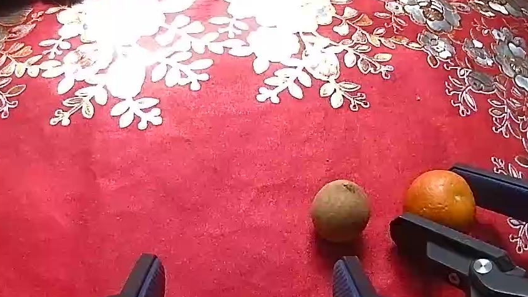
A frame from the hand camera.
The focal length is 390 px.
Question: If the picture stays fixed, which way must the frame move to put the orange at pixel column 440, row 198 in the centre, left or right?
Answer: Right

Question: Mirror the photo across its vertical centre line. From the brown fruit at pixel column 341, row 211, which way is the orange at pixel column 440, row 198 now, right or left?
Answer: Left

